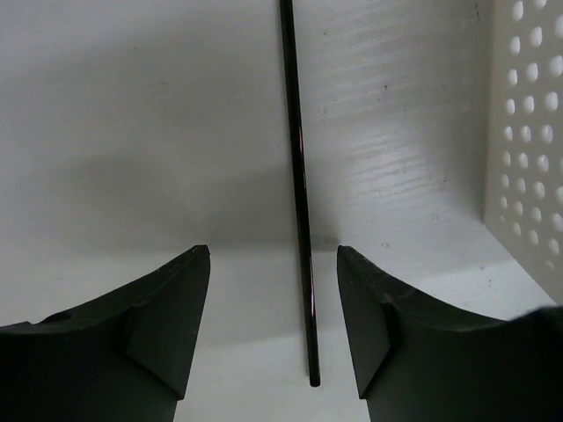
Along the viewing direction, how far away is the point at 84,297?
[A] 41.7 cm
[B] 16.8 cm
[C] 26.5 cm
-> [B] 16.8 cm
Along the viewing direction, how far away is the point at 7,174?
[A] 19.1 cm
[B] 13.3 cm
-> [B] 13.3 cm
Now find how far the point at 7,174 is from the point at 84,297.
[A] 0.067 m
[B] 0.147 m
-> [A] 0.067 m
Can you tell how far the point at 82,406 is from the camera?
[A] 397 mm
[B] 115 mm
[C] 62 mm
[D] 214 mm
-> [C] 62 mm
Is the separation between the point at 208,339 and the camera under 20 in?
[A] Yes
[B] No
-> [A] Yes
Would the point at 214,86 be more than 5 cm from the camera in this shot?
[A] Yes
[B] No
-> [A] Yes
